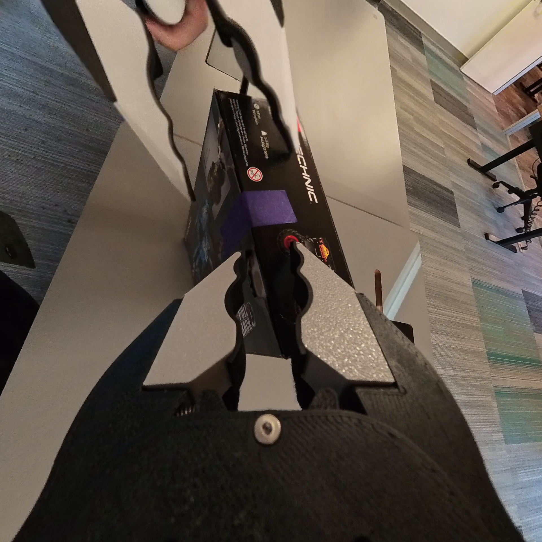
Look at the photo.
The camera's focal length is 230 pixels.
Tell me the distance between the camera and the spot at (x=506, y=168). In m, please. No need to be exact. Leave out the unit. 3.2
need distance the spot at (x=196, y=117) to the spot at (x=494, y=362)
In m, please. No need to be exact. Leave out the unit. 2.7
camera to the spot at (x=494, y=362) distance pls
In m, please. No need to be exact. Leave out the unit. 1.9
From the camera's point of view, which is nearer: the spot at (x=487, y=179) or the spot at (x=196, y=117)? spot at (x=196, y=117)
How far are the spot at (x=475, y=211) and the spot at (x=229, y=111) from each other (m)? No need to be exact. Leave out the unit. 3.3
